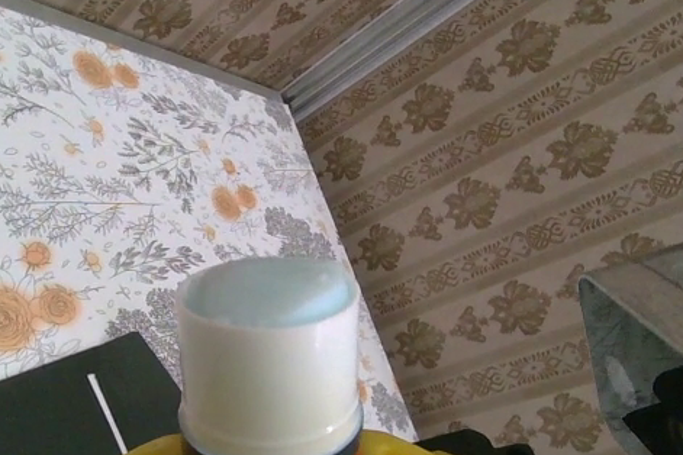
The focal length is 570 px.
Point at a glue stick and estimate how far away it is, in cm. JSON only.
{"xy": [270, 415], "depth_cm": 6.5}
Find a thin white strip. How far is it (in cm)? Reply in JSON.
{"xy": [92, 378], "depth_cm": 38.7}
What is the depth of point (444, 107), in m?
0.733
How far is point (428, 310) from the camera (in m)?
0.747
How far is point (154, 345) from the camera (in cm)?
44.3
